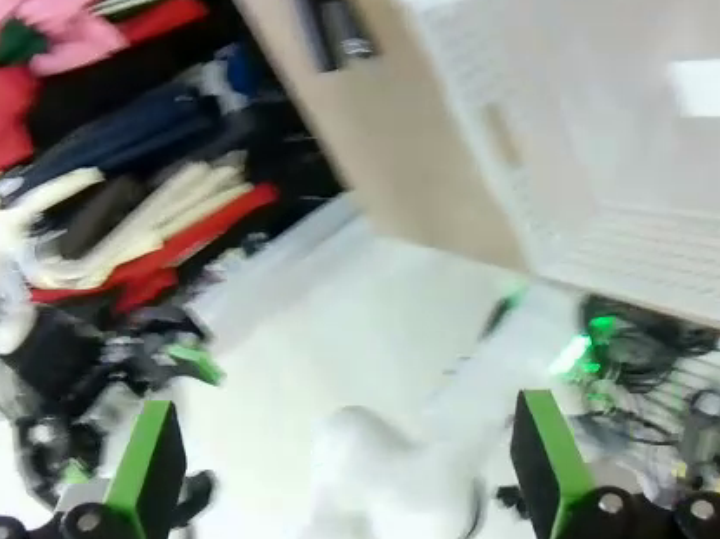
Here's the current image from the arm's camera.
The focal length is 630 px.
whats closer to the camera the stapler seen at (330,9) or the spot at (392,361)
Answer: The closer one is the stapler seen at (330,9).
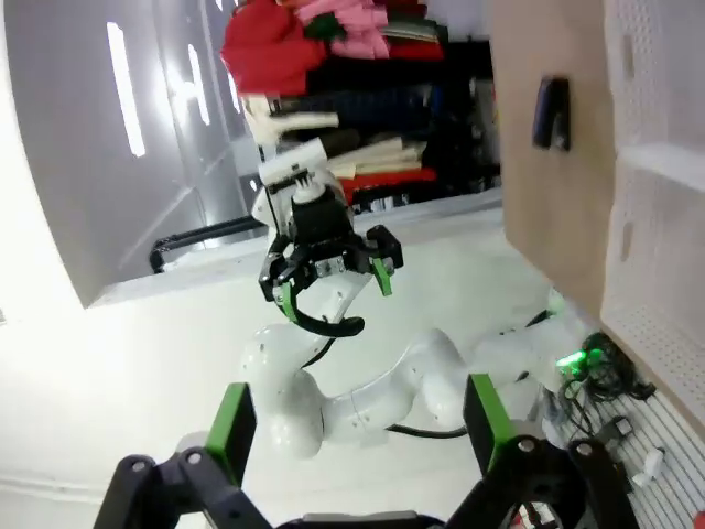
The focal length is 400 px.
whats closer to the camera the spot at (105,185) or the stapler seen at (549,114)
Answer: The closer one is the stapler seen at (549,114).
